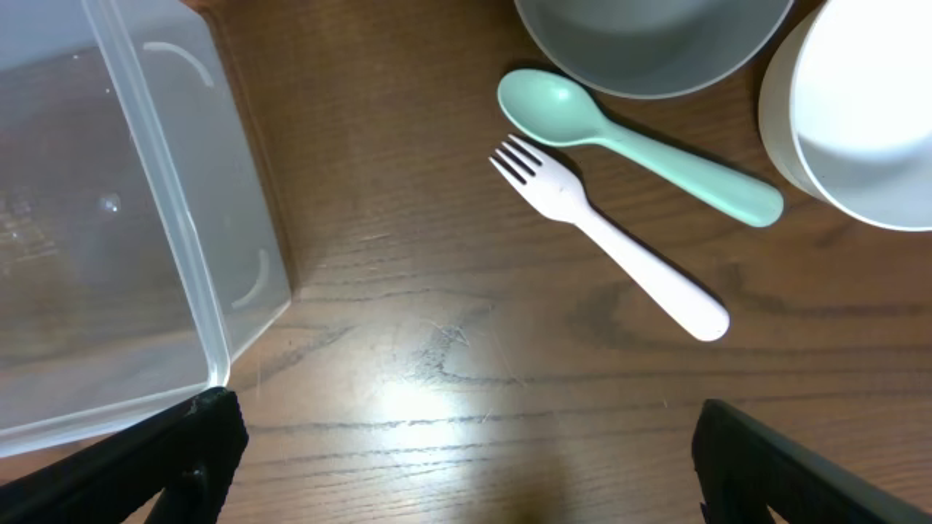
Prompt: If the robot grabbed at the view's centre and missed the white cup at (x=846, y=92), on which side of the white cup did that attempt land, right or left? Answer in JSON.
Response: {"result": "left"}

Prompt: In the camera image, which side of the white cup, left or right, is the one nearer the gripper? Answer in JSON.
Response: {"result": "left"}

